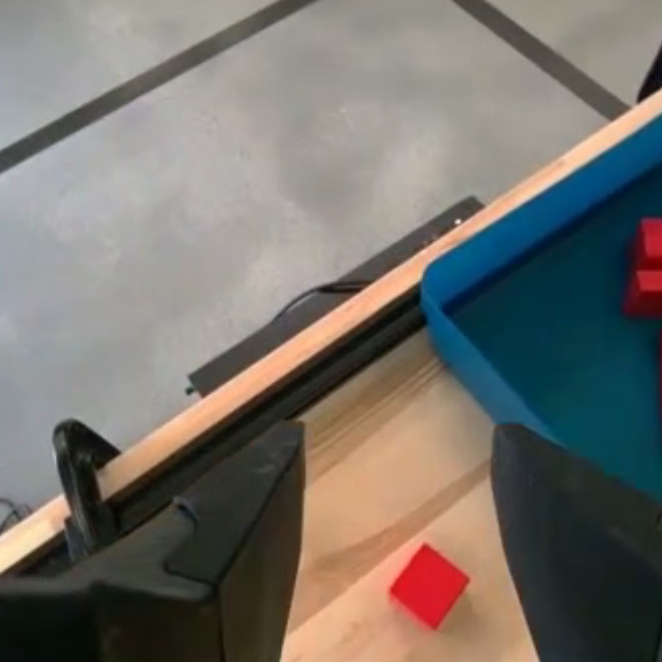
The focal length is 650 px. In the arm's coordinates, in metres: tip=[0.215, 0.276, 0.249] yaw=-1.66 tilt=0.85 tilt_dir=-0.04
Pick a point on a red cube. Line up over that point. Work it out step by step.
Red cube: at (429, 582)
Going straight down, the gripper lands at: (404, 617)
Gap right in the picture ~ 0.012 m
Gap up in the picture ~ 0.012 m
Picture right, in the arm's axes = (cos(yaw), sin(yaw)) = (cos(-1.66), sin(-1.66)) = (-0.089, -0.996)
Picture up, in the arm's axes = (-sin(yaw), cos(yaw)) = (0.996, -0.089)
Move = gap right * picture right + gap up * picture up = 0.012 * (-0.089, -0.996) + 0.012 * (0.996, -0.089) = (0.011, -0.013) m
New position = tip + move = (0.215, 0.276) + (0.011, -0.013) = (0.226, 0.263) m
Length of the move = sqrt(0.011**2 + (-0.013)**2) = 0.017 m
Lined up already (within 0.02 m)? 0.017 < 0.02, so yes
